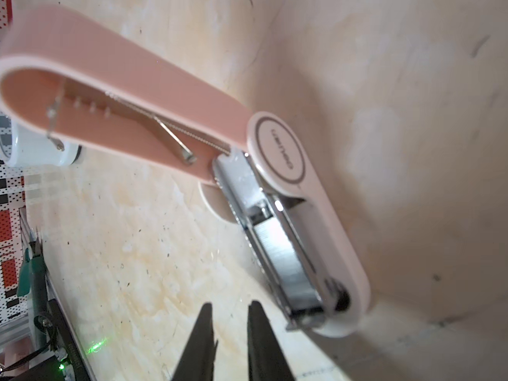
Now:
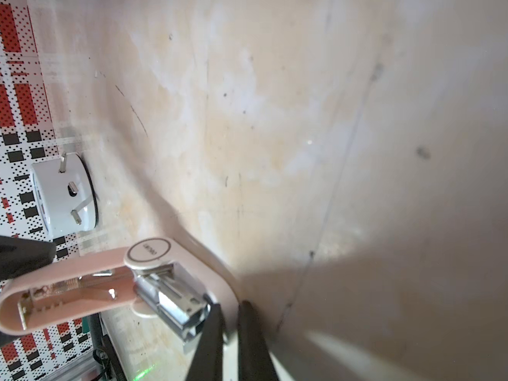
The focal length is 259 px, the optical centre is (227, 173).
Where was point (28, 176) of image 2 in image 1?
out of view
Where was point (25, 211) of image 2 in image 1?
out of view
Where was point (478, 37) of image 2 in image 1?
out of view
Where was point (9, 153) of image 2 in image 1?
out of view
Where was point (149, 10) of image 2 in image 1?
out of view
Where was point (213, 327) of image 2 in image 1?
on the gripper
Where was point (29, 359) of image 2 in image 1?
out of view
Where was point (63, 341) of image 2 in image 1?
out of view
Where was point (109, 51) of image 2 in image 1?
out of view
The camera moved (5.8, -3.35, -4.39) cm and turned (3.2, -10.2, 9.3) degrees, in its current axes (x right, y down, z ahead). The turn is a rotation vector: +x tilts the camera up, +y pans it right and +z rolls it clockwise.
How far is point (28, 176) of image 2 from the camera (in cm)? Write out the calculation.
Same point in image 1: out of view, so can't triangulate
Depth ≈ 50.8 cm
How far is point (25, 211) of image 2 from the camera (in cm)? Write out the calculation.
Same point in image 1: out of view, so can't triangulate
Depth ≈ 52.1 cm
